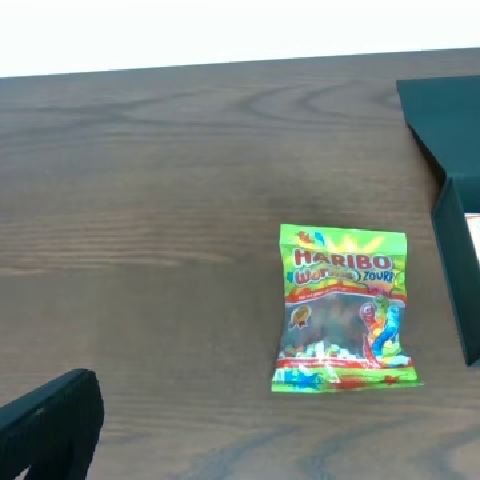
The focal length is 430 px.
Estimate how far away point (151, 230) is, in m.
0.532
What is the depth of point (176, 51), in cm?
66.5
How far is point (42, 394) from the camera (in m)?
0.079
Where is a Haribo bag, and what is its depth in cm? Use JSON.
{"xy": [342, 354], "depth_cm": 41.3}
